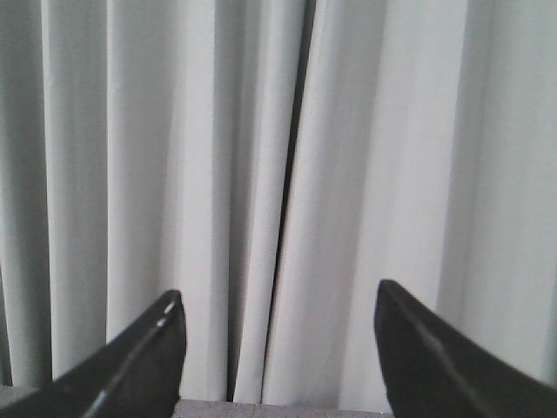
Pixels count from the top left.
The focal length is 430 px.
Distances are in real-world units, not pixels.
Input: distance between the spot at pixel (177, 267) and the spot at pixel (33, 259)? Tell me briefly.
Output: Best guess: 22.5 cm.
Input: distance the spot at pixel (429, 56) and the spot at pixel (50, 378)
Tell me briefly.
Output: roughly 75.9 cm
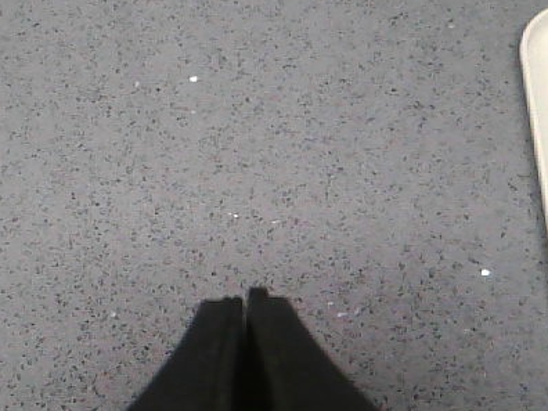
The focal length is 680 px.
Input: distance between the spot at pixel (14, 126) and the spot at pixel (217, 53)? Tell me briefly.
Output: Best guess: 13.4 cm.
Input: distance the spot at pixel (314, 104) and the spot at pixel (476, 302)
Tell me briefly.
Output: roughly 14.6 cm
